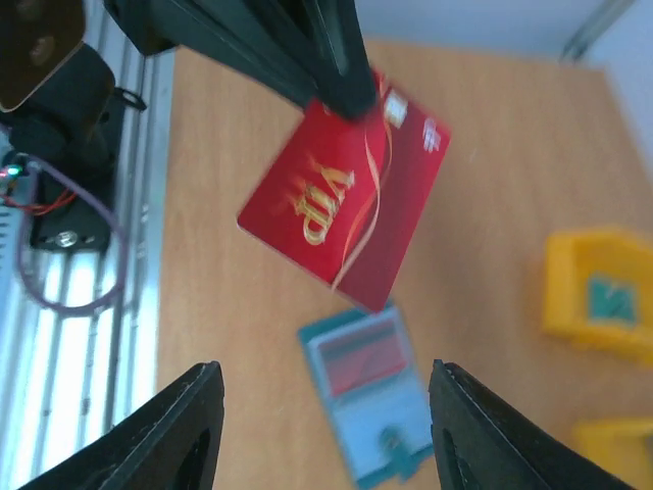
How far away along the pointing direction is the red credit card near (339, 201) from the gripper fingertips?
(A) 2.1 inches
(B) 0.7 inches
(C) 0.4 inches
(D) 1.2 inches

(A) 2.1 inches

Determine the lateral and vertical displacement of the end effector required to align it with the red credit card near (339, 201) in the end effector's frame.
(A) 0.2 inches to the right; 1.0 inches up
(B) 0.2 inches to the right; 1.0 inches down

(A) 0.2 inches to the right; 1.0 inches up

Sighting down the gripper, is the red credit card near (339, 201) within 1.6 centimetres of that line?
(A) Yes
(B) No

(B) No

